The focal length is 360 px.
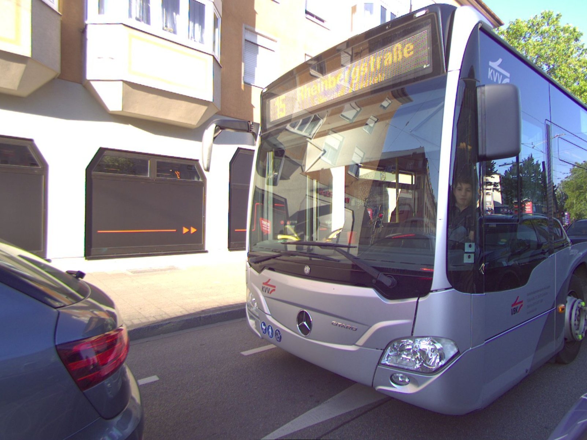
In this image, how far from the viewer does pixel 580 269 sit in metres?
4.16

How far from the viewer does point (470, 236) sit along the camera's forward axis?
247 centimetres

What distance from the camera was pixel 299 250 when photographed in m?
3.27

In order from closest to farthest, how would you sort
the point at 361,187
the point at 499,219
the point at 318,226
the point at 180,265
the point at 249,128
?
the point at 499,219 → the point at 361,187 → the point at 249,128 → the point at 318,226 → the point at 180,265

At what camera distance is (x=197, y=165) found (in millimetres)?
9953

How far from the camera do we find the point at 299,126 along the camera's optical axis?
11.3 feet

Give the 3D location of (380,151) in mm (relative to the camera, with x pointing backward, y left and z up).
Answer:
(-2891, -700, 525)

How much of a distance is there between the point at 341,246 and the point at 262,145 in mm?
1725

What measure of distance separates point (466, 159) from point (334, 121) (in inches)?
49.4

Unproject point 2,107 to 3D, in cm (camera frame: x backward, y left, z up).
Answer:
(-719, 568, 212)

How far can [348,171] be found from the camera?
517 cm

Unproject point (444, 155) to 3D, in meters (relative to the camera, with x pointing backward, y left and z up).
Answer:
(-2.22, -0.93, 0.38)

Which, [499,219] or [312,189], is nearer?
[499,219]

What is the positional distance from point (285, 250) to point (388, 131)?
1.32 m

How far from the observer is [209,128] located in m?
3.88

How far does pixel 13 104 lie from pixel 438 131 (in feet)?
27.3

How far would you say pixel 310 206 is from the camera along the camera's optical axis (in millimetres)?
4701

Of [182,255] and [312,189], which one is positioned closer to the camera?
[312,189]

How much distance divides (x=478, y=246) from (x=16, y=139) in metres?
8.51

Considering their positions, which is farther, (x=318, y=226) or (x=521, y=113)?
(x=318, y=226)

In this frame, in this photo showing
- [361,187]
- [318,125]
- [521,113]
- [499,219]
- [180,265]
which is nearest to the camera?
[521,113]

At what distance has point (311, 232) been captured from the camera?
15.6 feet

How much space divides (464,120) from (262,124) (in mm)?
2422
